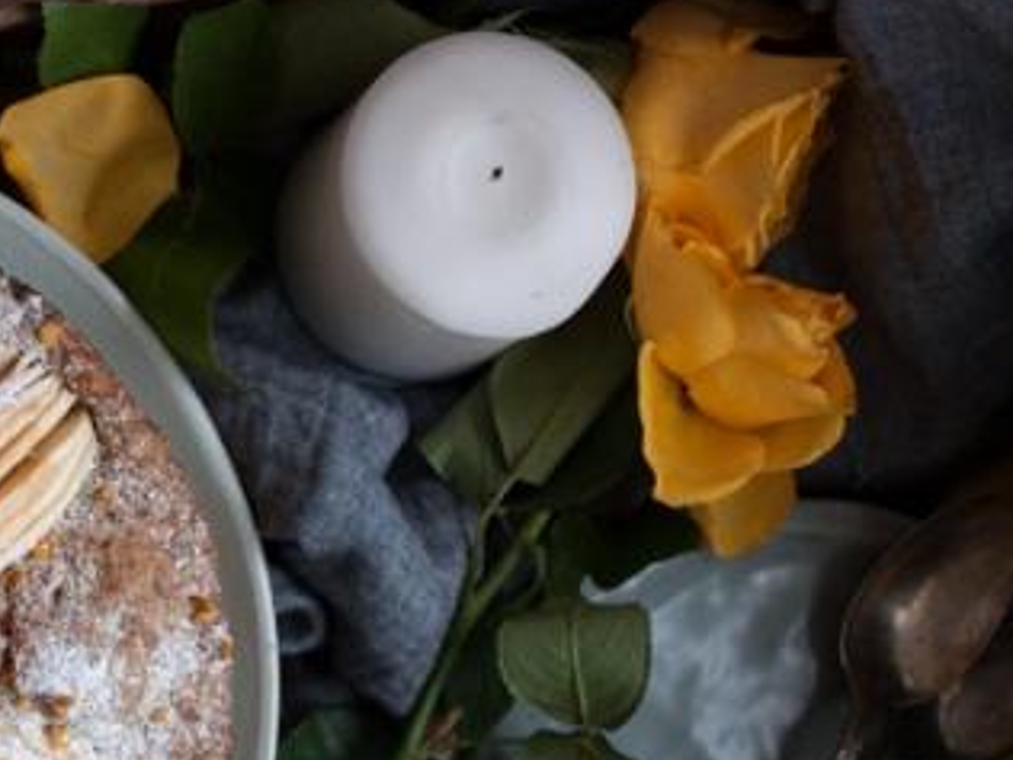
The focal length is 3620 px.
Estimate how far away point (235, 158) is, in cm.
84.7
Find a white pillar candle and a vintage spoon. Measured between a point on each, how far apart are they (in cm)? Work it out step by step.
White pillar candle: pixel (456, 206), depth ≈ 79.6 cm
Vintage spoon: pixel (889, 675), depth ≈ 87.4 cm
Offset in the image plane ≈ 15.2 cm
Depth offset = 87.4 − 79.6 = 7.8 cm
Distance = √(offset in the image plane² + depth offset²) = √(15.2² + 7.8²) = 17.1 cm
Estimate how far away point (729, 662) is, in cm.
89.8
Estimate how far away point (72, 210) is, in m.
0.836
